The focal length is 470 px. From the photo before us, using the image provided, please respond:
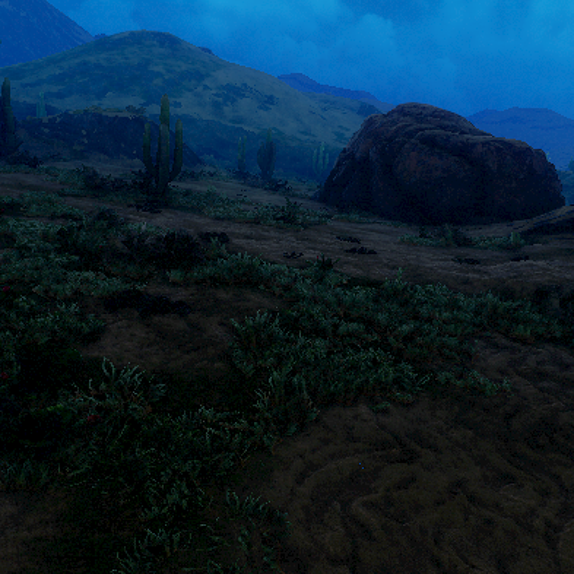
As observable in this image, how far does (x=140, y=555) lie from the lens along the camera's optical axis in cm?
195

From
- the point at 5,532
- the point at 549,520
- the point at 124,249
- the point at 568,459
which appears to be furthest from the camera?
the point at 124,249

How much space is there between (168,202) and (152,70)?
219 feet

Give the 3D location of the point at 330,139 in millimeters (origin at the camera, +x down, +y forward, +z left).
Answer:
(-20869, 71829, -6533)

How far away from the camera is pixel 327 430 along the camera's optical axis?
10.4 feet

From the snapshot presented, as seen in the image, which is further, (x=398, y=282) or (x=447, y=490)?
(x=398, y=282)

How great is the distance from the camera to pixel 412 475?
2.75m

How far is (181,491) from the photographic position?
236 cm

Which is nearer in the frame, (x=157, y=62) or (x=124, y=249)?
(x=124, y=249)

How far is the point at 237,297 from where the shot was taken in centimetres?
622

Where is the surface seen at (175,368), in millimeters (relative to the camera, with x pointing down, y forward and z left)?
(697, 3857, 919)

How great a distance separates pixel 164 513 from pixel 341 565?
0.90 meters

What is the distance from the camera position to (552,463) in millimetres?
3061

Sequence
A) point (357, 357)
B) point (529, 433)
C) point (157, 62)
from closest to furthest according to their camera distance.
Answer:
point (529, 433) → point (357, 357) → point (157, 62)

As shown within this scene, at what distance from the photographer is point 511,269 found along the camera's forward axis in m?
9.49

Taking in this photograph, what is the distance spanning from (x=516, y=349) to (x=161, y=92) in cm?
7133

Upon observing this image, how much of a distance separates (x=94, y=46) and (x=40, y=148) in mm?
60228

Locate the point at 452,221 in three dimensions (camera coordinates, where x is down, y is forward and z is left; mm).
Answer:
(-2341, 17837, -6194)

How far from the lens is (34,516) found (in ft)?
6.95

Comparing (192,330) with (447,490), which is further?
(192,330)

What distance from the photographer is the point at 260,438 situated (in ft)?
9.76

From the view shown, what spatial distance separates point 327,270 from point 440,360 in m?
3.26

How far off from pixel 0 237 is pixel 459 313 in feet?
23.8
